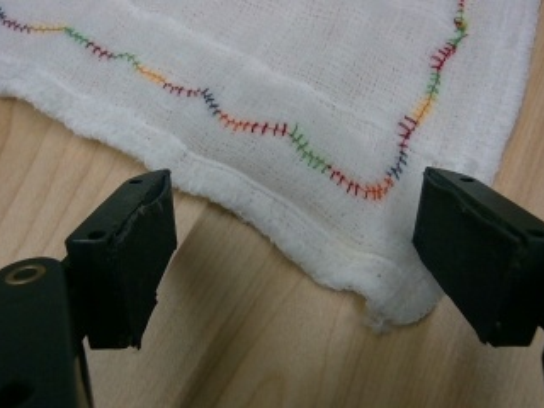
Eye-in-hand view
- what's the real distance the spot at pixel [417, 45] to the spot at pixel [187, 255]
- 0.107 m.
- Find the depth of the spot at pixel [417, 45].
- 0.130 m.
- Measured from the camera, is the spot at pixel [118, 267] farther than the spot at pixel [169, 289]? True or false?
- False.
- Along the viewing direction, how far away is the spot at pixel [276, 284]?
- 0.103 m.
